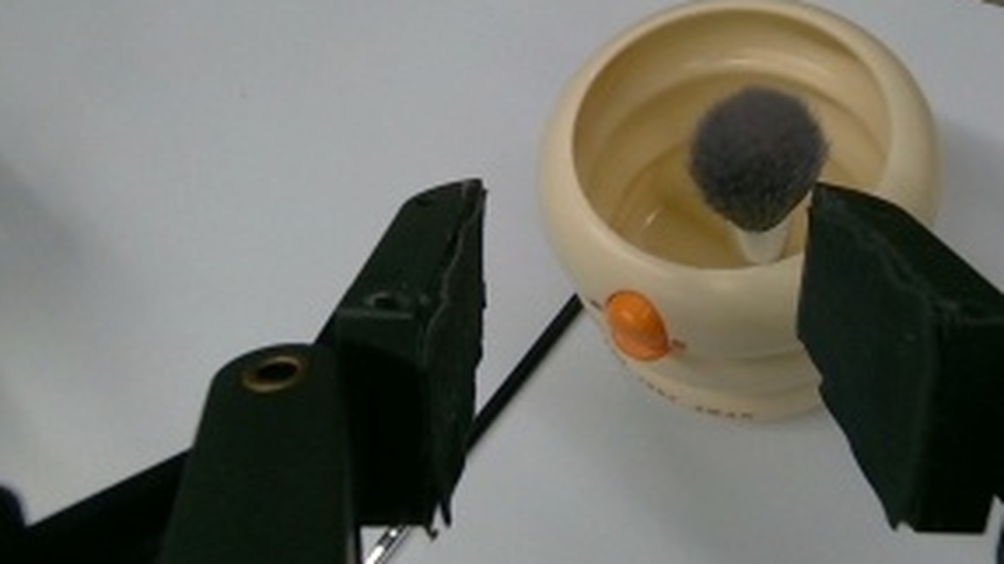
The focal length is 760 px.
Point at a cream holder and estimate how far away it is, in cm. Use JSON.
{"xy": [739, 271], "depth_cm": 17.0}
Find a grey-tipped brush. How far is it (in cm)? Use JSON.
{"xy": [757, 162], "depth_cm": 12.4}
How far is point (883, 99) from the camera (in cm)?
18.5
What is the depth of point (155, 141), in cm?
38.2
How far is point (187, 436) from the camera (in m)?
0.294
